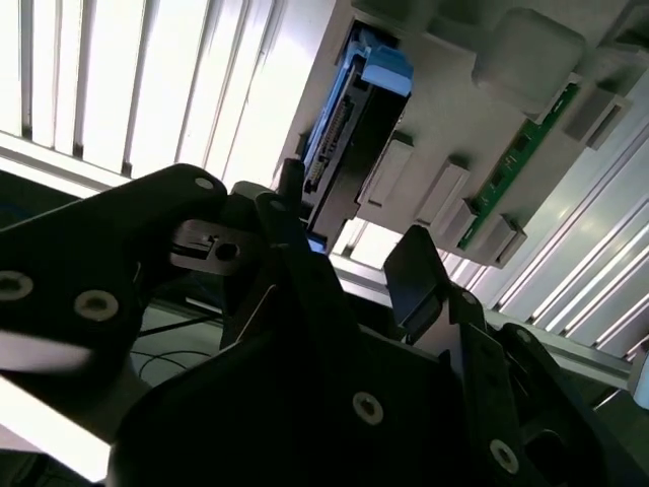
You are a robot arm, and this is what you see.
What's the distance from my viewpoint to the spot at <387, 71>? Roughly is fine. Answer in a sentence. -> In this image, the depth of the spot at <387, 71> is roughly 13 cm.
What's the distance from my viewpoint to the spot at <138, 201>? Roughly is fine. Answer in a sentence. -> In this image, the depth of the spot at <138, 201> is roughly 9 cm.
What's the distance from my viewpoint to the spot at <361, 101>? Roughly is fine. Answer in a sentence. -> In this image, the depth of the spot at <361, 101> is roughly 14 cm.
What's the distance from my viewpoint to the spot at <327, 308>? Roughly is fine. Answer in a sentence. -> In this image, the depth of the spot at <327, 308> is roughly 8 cm.
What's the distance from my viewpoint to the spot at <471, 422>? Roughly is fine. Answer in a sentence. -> In this image, the depth of the spot at <471, 422> is roughly 7 cm.
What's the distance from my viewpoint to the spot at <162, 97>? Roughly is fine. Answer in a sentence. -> In this image, the depth of the spot at <162, 97> is roughly 30 cm.
